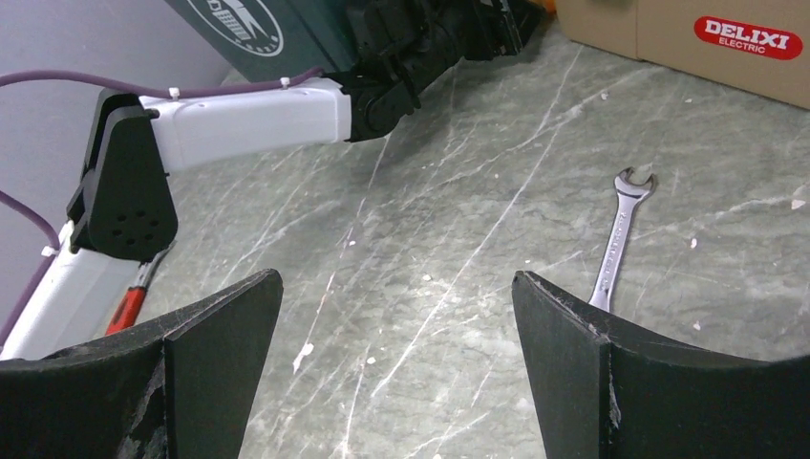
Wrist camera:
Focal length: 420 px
| the small steel spanner seen at <622, 230> separation from fingertips | 27.3cm |
